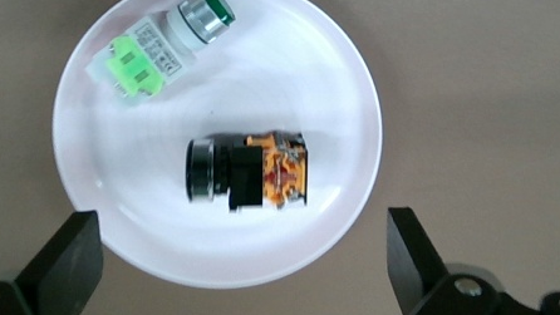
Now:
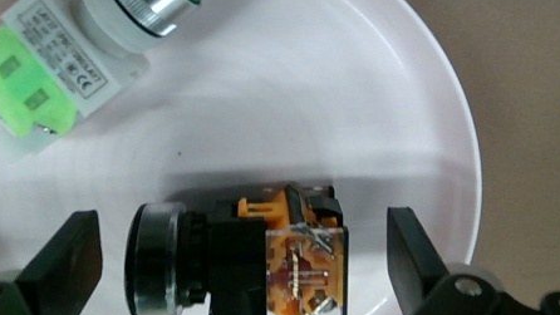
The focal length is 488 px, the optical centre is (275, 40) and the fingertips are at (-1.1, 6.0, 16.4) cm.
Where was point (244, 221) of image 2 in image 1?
[250, 147]
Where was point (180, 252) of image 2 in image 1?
[215, 164]
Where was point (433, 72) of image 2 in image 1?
[357, 67]
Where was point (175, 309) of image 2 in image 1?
[212, 195]
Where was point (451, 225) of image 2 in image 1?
[367, 154]
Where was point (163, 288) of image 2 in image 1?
[207, 182]
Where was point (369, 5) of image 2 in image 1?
[322, 29]
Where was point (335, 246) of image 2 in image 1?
[301, 160]
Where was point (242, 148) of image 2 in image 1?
[249, 109]
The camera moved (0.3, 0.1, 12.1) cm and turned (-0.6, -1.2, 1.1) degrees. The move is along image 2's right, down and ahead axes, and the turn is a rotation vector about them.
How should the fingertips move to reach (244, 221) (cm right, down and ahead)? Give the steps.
In image 1: (250, 147)
Lens distortion: small
Without the rotation = (250, 147) rotated by (0.6, 1.2, -1.1) degrees = (262, 142)
Disparity in y = 142 - 221 = -79 px
Pixels from centre = 142 - 40 = 102 px
Depth = (focal length * move down - pixels from centre * move ahead) / disparity = (488 * 0.1 - 102 * 12.1) / (-79) = (48.8 - 1234.2) / (-79) = -1185.4 / (-79) = 15.0 cm
Right of the camera = (x - centre x) * depth / focal length = (244 - 275) * 15.0 / 488 = -1.0 cm
Down from the camera = (y - centre y) * depth / focal length = (221 - 40) * 15.0 / 488 = 5.6 cm
From the fingertips = (right, down, depth) - fingertips = (-1.0, 5.6, 15.0) - (-1.1, 6.0, 16.4) = (0.1, -0.4, -1.4) cm
Is that point where the fingertips would close? yes
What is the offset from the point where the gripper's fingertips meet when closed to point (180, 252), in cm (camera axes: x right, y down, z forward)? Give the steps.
In image 1: (215, 164)
Lens distortion: small
Without the rotation = (215, 164) rotated by (0.6, 1.2, -1.1) degrees = (228, 159)
Disparity in y = 159 - 252 = -93 px
Pixels from centre = 159 - 40 = 119 px
Depth = (focal length * move down - pixels from centre * move ahead) / disparity = (488 * 0.1 - 119 * 12.1) / (-93) = (48.8 - 1439.9) / (-93) = -1391.1 / (-93) = 15.0 cm
Right of the camera = (x - centre x) * depth / focal length = (180 - 275) * 15.0 / 488 = -2.9 cm
Down from the camera = (y - centre y) * depth / focal length = (252 - 40) * 15.0 / 488 = 6.5 cm
From the fingertips = (right, down, depth) - fingertips = (-2.9, 6.5, 15.0) - (-1.1, 6.0, 16.4) = (-1.8, 0.5, -1.4) cm
Is that point where the fingertips would close? yes
